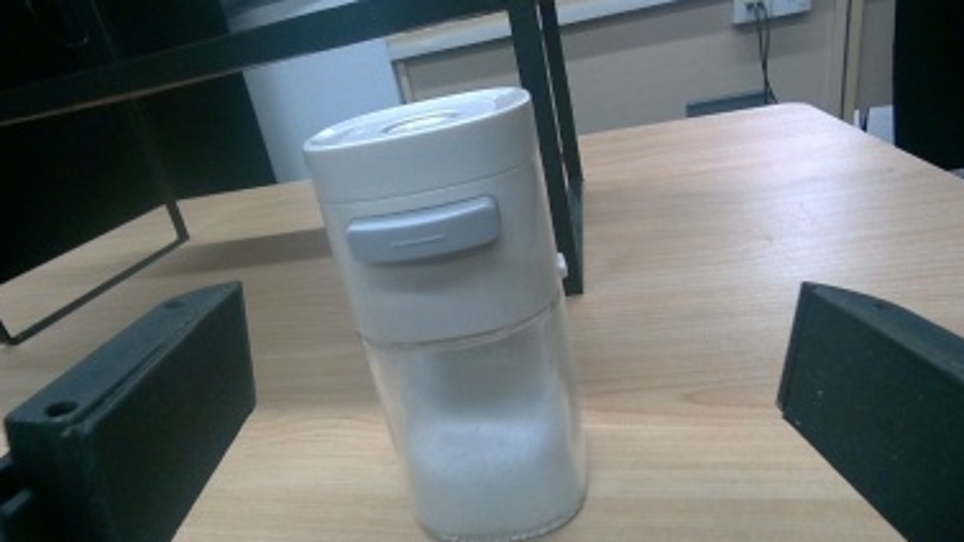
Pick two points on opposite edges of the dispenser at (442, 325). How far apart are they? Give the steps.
Physical size ≈ 5.7 cm
Edges: (365, 341), (563, 302)
Size in the image = √((563 - 365)² + (341 - 302)²) = 202 px
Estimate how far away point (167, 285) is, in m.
0.49
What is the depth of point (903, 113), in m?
1.22
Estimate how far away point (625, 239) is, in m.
0.37
